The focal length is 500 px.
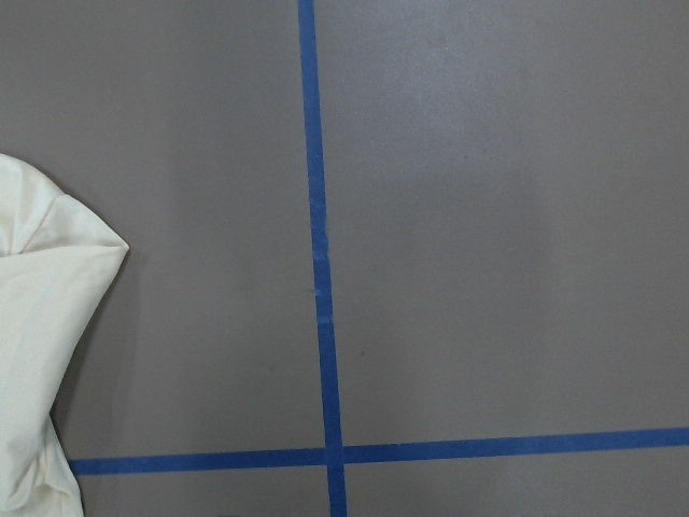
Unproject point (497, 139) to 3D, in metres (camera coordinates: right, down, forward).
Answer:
(0.089, -0.069, 0.291)

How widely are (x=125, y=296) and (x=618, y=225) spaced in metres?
0.295

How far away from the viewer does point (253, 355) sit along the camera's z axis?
297 mm

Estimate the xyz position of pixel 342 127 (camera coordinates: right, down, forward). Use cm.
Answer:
(-0.2, -7.8, 30.1)

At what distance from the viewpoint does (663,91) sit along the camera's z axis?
284mm

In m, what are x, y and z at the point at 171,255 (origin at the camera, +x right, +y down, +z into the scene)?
(-0.107, -0.001, 0.307)

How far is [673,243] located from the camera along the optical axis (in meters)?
0.279

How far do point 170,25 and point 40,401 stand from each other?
0.240 metres

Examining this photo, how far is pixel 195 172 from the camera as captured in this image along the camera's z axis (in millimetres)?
308

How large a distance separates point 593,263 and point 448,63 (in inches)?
5.67

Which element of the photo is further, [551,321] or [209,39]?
[209,39]

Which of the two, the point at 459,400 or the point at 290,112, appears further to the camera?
the point at 290,112

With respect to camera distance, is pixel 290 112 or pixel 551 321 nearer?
pixel 551 321

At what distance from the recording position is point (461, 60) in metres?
0.296

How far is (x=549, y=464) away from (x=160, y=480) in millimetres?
226

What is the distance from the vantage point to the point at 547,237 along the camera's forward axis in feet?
0.937

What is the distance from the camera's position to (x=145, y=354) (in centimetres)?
30.4

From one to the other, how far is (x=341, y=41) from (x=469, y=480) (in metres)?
0.269

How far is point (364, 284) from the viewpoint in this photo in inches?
11.56

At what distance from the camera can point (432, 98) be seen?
0.297 metres

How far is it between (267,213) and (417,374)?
0.130m
